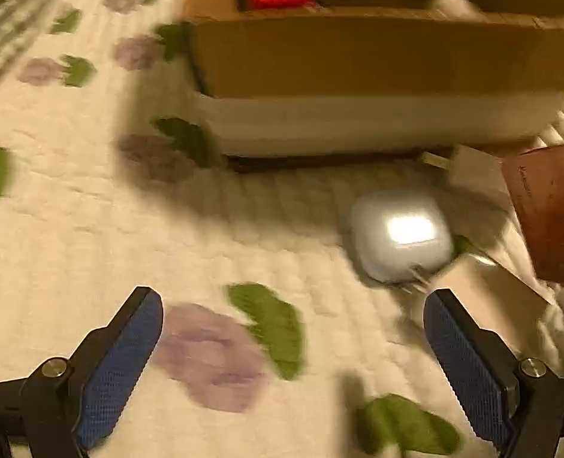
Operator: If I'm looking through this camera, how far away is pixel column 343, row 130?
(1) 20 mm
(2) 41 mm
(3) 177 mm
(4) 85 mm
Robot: 3
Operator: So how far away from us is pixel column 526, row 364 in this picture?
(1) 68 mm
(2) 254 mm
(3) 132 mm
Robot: 1
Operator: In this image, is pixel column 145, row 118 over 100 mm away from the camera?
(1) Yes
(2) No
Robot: 1
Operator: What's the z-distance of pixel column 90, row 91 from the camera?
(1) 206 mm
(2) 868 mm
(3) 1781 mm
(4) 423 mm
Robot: 1
